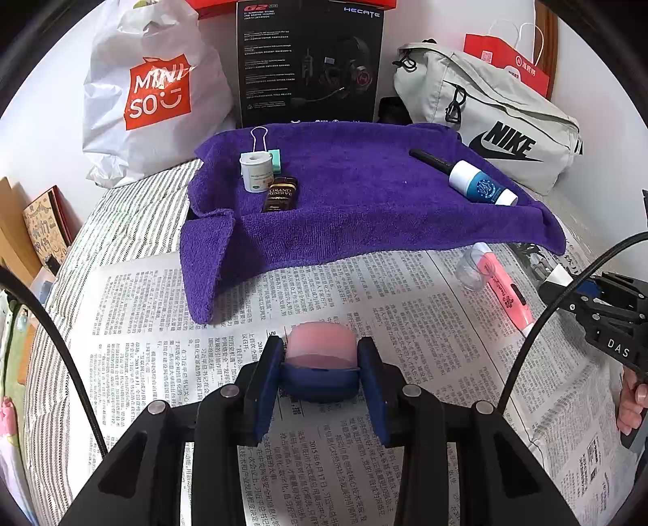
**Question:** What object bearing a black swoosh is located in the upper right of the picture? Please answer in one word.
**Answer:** Bag

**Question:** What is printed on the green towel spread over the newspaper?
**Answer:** The towel is purple, not green.

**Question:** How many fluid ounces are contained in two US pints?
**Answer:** Two US pints contain 32 US fluid ounces.

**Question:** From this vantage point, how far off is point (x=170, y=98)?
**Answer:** Around 18.4 centimeters.

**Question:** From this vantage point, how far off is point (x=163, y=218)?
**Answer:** About 20.1 centimeters.

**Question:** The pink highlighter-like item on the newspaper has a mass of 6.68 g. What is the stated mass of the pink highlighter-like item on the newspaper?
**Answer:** 6.68 g

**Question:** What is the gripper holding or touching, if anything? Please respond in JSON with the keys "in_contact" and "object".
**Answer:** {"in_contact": true, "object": "rounded pink and navy item"}

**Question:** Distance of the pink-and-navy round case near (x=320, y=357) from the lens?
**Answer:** Estimated at 10.5 centimeters.

